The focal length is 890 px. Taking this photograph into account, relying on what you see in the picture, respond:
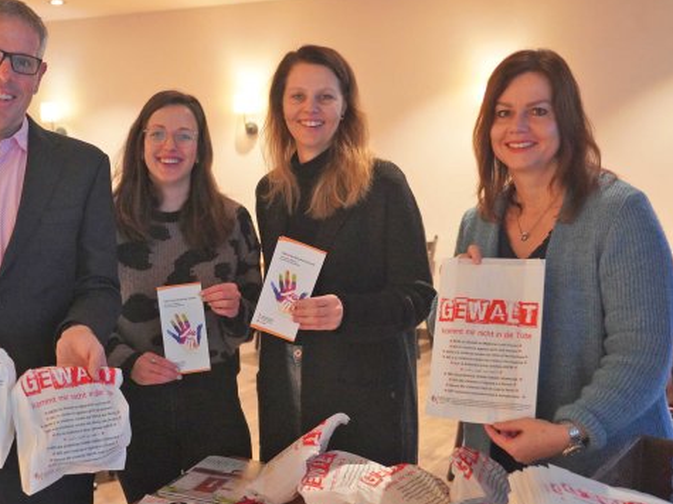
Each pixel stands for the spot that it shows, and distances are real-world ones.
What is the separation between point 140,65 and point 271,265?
775 cm

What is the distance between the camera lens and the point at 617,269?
1.64 meters

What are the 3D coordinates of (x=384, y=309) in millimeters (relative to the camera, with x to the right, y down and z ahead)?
(114, 138, 2159)

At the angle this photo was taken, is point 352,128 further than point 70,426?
Yes

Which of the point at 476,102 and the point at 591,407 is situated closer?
the point at 591,407

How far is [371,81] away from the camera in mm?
8242

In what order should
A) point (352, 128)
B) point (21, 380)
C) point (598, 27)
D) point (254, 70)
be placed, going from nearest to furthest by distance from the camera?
point (21, 380), point (352, 128), point (598, 27), point (254, 70)

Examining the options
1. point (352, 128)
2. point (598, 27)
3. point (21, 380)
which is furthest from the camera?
point (598, 27)

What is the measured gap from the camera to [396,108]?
8.21 metres

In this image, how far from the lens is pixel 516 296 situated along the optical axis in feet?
5.45

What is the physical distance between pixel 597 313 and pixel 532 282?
0.14 meters

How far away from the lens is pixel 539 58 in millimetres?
1753

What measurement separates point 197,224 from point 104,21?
7862 millimetres

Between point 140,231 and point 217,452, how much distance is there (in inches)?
23.0

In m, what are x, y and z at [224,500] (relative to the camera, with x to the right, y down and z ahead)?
(-0.22, 0.48, 1.72)

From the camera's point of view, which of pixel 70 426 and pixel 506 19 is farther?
pixel 506 19

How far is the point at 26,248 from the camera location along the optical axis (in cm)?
174

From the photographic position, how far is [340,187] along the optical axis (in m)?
2.23

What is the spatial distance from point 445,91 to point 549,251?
6468mm

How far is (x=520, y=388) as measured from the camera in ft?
5.32

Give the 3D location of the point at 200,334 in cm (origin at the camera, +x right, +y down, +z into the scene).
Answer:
(-32, 19, 205)

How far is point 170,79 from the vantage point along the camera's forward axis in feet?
30.5

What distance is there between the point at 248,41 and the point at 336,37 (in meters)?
0.96
